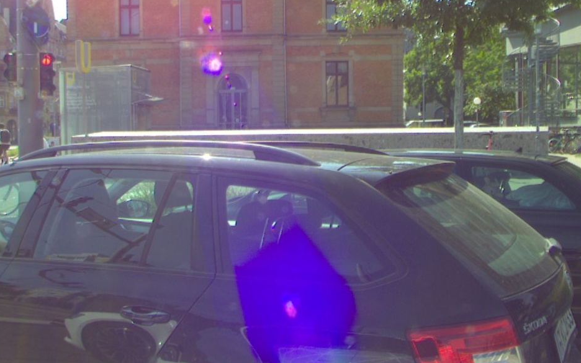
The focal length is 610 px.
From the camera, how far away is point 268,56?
35.0 metres

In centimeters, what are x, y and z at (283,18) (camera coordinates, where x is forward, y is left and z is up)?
(3493, 43, 910)

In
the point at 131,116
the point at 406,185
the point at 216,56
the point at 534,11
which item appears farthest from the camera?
the point at 216,56

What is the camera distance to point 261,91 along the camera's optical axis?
115 ft

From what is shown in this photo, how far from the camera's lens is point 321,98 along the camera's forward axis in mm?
36038

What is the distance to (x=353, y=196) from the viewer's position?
82.2 inches

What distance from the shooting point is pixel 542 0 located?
6652 mm

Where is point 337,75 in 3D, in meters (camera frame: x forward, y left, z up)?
(36.18, -2.72, 6.06)

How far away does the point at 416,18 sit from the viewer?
828 cm

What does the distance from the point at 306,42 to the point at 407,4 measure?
28.1 metres

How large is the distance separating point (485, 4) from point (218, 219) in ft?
13.9

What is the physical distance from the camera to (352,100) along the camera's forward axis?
36.1 metres

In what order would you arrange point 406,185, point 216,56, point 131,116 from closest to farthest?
point 406,185 → point 131,116 → point 216,56

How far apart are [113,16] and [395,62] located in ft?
55.4

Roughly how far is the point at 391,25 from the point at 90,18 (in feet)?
101

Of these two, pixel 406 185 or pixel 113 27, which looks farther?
pixel 113 27

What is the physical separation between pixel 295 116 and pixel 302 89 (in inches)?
63.5

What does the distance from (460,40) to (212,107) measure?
92.9ft

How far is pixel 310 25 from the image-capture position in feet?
117

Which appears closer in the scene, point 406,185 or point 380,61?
point 406,185

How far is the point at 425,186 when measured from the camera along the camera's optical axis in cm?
235

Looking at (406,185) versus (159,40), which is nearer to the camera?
(406,185)

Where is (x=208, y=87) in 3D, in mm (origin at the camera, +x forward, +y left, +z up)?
(34888, 4775, 5236)
